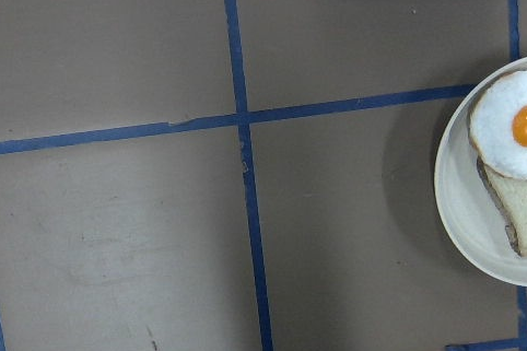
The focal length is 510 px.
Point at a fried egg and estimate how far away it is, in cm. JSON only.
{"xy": [511, 121], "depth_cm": 41.5}
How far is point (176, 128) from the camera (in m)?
0.437
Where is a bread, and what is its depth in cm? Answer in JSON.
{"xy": [526, 202], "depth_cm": 43.6}
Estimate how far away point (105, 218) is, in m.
0.445
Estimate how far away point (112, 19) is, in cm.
42.2
